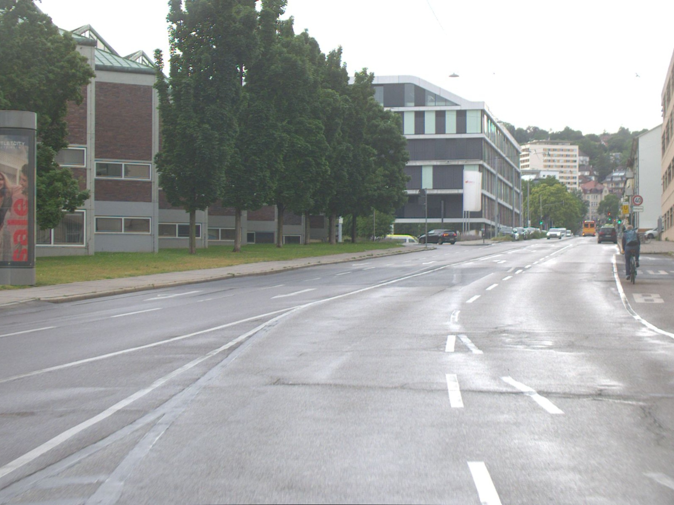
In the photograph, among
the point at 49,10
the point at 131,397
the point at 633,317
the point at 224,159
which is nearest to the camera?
the point at 131,397

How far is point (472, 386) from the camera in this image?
1419 cm

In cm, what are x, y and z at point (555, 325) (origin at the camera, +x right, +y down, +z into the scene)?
(344, 114, 2278)

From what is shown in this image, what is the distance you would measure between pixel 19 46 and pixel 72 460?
45644 millimetres

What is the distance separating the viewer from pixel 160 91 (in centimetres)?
7602

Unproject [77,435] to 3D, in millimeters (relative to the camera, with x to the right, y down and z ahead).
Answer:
(-1967, 1377, 10914)

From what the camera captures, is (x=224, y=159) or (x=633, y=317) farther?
(x=224, y=159)

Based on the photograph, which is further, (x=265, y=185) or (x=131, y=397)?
(x=265, y=185)

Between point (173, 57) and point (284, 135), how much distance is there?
10993mm

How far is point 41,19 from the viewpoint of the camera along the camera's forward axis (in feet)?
180

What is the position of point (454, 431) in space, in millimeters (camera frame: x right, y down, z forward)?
(893, 1347, 10961)

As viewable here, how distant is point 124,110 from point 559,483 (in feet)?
223

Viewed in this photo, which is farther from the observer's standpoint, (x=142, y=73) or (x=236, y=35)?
(x=142, y=73)

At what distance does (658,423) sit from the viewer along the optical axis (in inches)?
450

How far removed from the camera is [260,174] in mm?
79089

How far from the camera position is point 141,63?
75.5 meters

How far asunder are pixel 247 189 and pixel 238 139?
922cm

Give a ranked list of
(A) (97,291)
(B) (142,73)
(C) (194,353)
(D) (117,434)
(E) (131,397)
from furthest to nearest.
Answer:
(B) (142,73) > (A) (97,291) > (C) (194,353) > (E) (131,397) > (D) (117,434)

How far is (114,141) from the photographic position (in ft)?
245

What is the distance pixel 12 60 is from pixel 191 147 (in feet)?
57.0

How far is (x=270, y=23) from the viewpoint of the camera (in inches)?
2789

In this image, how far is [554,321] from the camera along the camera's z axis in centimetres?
2380

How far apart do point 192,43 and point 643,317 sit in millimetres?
49598
